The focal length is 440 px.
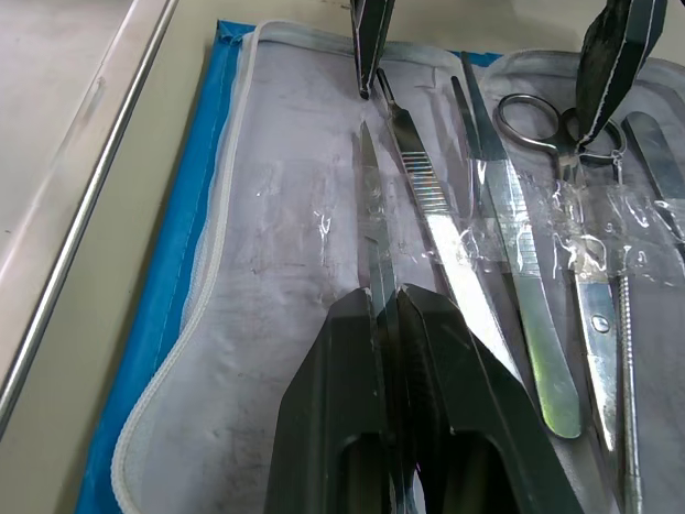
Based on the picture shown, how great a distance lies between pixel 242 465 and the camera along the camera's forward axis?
90 mm

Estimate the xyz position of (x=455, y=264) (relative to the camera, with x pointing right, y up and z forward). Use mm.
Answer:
(30, -2, 115)

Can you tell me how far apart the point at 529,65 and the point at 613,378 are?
117 millimetres

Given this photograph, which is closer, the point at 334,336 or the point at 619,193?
the point at 334,336

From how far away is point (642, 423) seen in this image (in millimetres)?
100

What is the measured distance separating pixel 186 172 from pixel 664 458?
0.139m

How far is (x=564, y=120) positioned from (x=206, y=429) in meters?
0.147

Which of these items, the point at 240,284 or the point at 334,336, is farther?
the point at 240,284

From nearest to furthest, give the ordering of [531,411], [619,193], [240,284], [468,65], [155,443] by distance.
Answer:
1. [531,411]
2. [155,443]
3. [240,284]
4. [619,193]
5. [468,65]

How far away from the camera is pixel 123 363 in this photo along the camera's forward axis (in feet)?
0.313

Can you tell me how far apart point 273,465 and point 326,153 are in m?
0.097

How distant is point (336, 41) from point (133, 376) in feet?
0.431

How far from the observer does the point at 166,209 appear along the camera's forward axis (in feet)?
0.385

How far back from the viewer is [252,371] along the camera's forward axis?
100 mm

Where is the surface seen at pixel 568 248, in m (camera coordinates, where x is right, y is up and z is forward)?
(0.064, 0.002, 0.121)

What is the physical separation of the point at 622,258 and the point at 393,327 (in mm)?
74

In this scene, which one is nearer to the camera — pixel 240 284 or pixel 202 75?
pixel 240 284

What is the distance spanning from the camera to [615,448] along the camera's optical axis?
0.312ft

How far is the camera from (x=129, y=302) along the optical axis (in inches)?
4.18

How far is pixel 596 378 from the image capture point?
103mm

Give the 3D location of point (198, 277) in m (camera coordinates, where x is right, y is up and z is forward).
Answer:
(-0.036, -0.005, 0.108)

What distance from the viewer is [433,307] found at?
82mm

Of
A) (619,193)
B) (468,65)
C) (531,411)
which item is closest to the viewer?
(531,411)
